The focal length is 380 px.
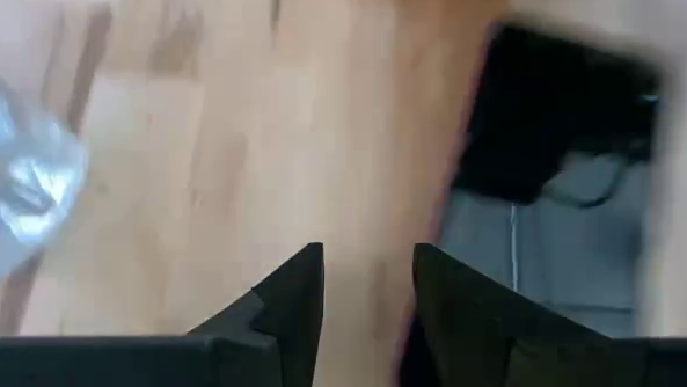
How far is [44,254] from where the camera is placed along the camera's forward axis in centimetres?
12.0

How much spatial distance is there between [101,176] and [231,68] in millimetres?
60

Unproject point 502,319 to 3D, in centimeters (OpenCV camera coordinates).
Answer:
(2.7, 2.1, 6.4)

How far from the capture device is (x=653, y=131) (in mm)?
139

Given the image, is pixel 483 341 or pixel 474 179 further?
pixel 474 179

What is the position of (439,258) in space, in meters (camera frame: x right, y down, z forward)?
(0.024, 0.016, 0.094)

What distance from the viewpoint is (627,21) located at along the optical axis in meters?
0.15

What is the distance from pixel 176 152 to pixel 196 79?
0.03 meters

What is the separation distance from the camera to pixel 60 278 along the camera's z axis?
0.389ft

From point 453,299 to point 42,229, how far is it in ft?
0.43

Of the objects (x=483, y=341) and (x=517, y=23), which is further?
(x=517, y=23)

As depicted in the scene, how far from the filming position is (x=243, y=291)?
0.12 m

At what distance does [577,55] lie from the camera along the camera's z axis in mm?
147

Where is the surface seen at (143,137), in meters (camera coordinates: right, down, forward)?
(-0.072, -0.020, 0.133)

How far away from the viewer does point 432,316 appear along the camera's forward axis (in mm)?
91

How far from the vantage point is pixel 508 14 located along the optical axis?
0.15 meters

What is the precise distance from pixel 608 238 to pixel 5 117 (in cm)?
21.6

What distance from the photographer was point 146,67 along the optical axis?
140mm

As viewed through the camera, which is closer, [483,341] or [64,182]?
[483,341]

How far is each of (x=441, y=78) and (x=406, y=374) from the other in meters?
0.10

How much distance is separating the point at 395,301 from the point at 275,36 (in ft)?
0.35
